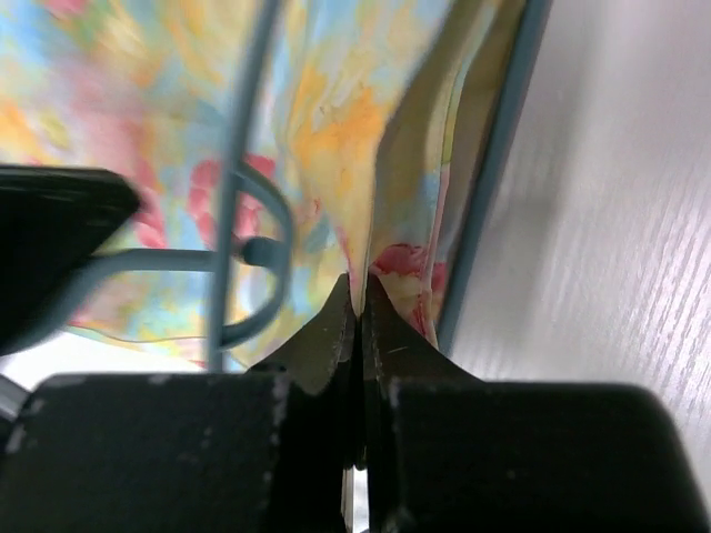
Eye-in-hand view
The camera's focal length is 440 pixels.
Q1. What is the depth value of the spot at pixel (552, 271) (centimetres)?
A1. 16.4 centimetres

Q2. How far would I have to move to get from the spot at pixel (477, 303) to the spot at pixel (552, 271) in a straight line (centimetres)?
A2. 3.3 centimetres

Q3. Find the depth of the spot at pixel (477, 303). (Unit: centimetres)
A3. 17.7 centimetres

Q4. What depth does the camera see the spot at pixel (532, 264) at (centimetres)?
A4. 16.7 centimetres

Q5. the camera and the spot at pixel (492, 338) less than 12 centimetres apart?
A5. Nope

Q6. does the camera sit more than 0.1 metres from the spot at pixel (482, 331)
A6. Yep

